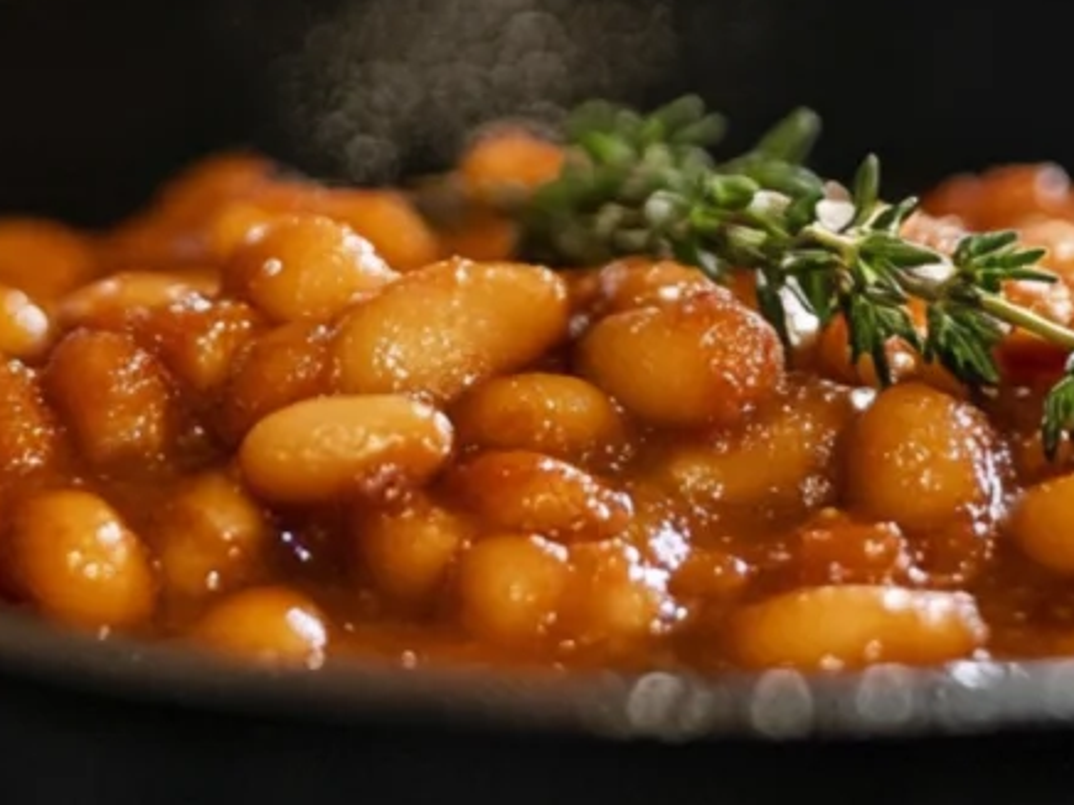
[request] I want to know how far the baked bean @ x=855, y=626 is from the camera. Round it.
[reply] 40 centimetres
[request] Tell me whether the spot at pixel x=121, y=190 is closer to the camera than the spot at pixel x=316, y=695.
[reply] nope
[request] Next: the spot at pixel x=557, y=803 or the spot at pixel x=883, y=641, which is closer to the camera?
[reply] the spot at pixel x=557, y=803
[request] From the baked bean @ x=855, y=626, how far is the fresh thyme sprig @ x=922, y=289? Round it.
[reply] 5 centimetres
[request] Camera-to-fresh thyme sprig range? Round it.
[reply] 44 centimetres
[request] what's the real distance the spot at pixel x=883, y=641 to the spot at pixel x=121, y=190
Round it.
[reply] 18 centimetres
